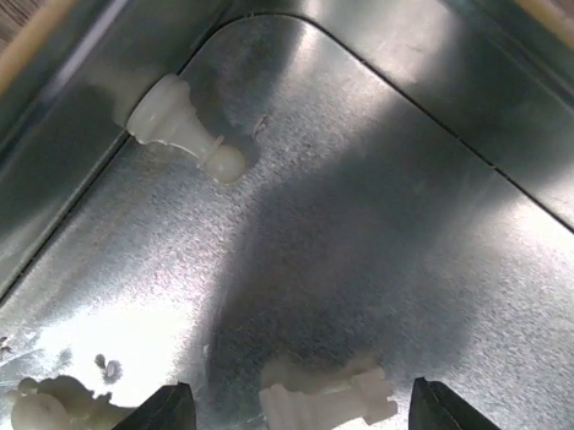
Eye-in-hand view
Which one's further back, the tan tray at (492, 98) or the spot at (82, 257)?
the spot at (82, 257)
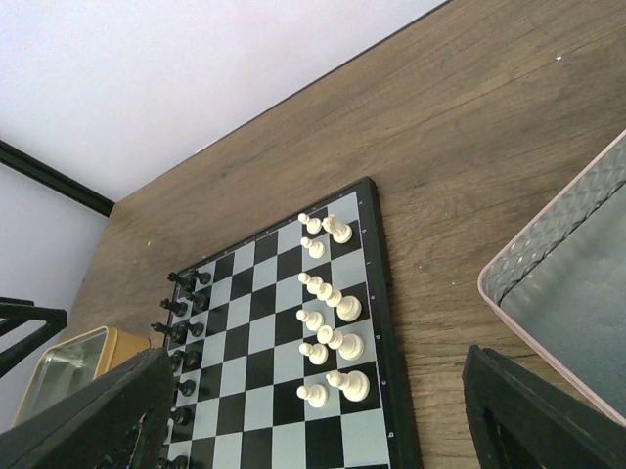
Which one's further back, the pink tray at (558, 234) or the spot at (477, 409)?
the pink tray at (558, 234)
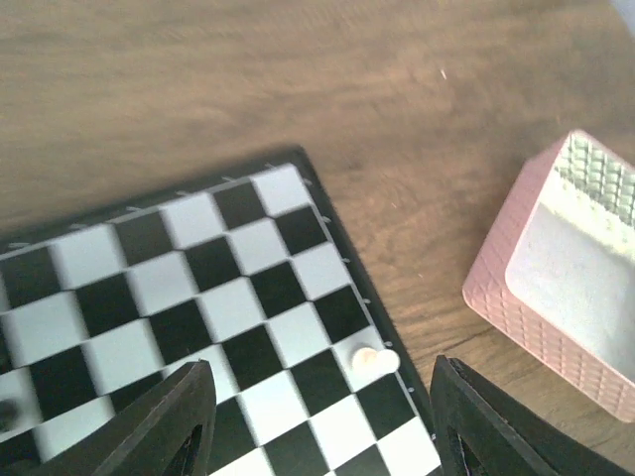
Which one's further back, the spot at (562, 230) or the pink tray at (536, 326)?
the spot at (562, 230)
